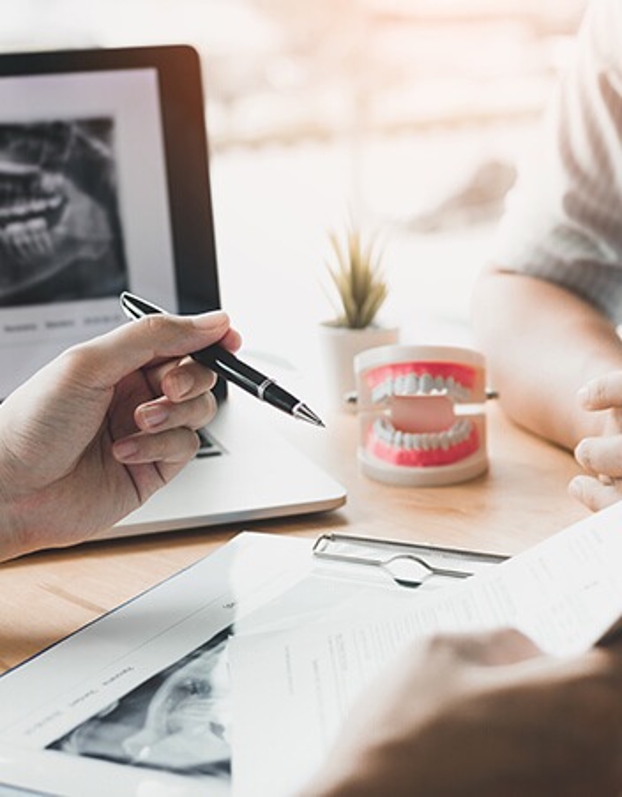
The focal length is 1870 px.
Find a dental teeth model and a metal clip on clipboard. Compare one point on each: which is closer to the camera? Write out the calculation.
Dental teeth model: at (421, 414), depth ≈ 127.1 cm
Metal clip on clipboard: at (403, 559), depth ≈ 109.2 cm
Depths: 109.2 < 127.1
Closer: metal clip on clipboard
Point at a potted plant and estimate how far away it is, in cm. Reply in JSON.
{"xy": [354, 310], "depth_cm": 145.2}
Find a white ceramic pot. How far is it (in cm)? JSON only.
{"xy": [345, 356], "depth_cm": 143.2}
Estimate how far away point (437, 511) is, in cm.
121.5
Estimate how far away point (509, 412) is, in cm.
138.8
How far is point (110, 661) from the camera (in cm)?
99.0
